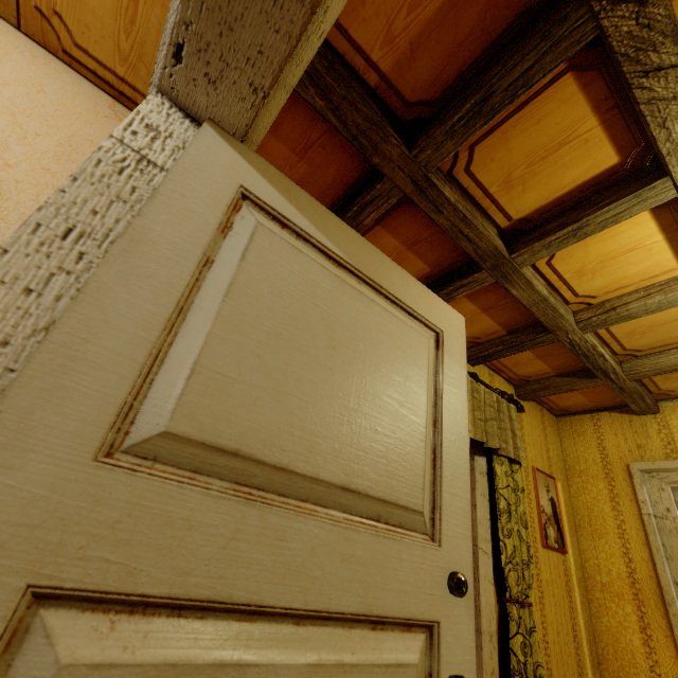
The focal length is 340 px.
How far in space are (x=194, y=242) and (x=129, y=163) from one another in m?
0.22

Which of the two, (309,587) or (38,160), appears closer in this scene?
(309,587)

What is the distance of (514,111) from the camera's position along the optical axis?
144 cm

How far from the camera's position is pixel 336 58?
4.57 feet

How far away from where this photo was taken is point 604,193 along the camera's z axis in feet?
5.38

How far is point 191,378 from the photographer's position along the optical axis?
636 millimetres

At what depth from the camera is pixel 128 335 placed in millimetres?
594

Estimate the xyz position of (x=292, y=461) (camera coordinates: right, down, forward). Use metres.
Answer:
(-0.10, 0.26, 0.71)

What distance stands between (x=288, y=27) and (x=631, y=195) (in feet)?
5.47

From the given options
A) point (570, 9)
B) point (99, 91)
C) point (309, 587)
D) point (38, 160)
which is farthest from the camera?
point (99, 91)

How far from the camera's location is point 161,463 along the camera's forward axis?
1.91ft

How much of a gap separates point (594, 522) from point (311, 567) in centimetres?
370

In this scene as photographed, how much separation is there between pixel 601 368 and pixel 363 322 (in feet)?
8.70

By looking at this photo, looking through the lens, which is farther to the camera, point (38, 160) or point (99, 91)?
point (99, 91)

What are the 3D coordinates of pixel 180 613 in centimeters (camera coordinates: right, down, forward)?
(-25, 43, 53)

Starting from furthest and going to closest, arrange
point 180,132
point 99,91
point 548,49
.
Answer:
point 99,91, point 548,49, point 180,132

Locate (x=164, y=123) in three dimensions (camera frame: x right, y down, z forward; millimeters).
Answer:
(-423, -524, 823)

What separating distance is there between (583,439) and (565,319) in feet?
6.49

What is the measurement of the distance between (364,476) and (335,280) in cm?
53

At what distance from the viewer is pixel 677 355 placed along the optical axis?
2516 mm

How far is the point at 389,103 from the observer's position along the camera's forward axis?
4.91 feet

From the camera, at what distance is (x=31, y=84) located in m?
1.46

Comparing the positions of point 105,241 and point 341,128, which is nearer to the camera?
point 105,241
